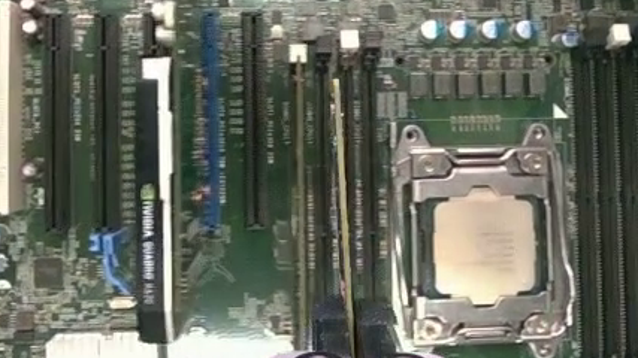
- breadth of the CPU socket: 75mm
